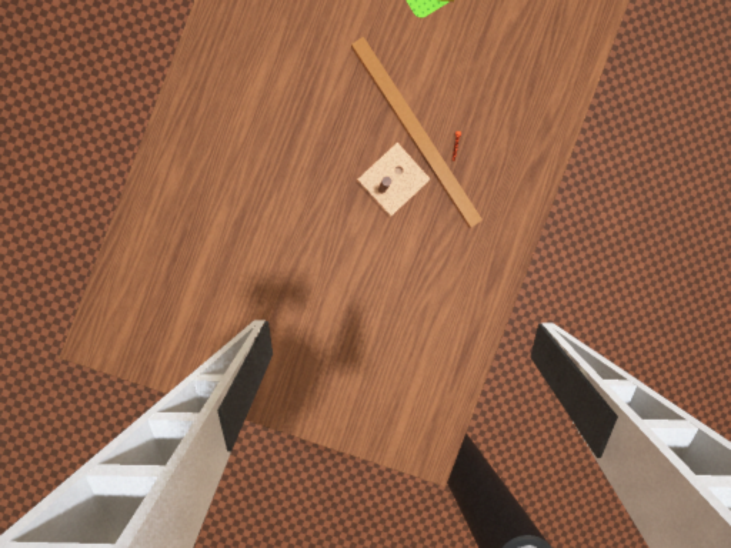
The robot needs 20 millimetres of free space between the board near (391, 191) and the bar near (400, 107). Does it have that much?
no
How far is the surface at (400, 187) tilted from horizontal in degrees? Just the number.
0
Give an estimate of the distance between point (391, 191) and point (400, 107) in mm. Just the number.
110
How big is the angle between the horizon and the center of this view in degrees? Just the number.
86
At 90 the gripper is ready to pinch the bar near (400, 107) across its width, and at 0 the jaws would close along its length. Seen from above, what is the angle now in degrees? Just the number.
55
